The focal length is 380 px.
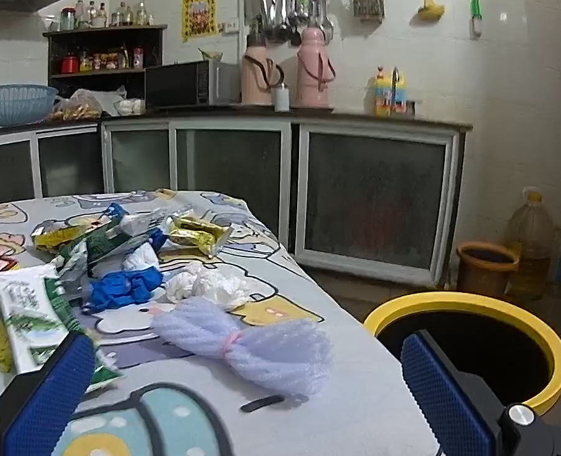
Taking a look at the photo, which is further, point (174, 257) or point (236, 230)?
point (236, 230)

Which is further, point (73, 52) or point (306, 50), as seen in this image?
point (73, 52)

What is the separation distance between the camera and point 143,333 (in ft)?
1.083

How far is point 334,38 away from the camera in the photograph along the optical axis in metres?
1.828

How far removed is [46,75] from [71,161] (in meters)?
0.801

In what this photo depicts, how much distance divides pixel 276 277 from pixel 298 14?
1836 mm

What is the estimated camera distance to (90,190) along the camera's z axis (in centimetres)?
193.8

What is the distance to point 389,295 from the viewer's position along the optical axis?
150.1cm

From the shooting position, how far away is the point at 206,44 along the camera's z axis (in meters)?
2.117

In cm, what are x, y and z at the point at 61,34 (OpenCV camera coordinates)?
(-140.2, -127.4, 194.1)

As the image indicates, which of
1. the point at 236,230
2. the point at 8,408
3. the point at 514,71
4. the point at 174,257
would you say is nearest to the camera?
the point at 8,408

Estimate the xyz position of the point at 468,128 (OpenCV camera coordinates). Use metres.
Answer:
(0.673, -0.348, 1.199)

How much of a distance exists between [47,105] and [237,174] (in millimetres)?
1110

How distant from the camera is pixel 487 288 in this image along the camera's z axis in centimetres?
129.6

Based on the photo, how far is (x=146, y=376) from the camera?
0.260 meters

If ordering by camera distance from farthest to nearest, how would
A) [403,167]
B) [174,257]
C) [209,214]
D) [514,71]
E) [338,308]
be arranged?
[514,71] → [403,167] → [209,214] → [174,257] → [338,308]

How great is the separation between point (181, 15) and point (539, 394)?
8.408 ft

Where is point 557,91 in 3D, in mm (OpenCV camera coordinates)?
(1409, -668, 1441)

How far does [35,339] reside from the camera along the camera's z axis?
0.234 m

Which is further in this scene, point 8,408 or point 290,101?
point 290,101

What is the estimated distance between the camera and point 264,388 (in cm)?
25.7

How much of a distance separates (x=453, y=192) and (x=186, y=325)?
1231 mm

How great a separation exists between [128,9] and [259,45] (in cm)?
115.3
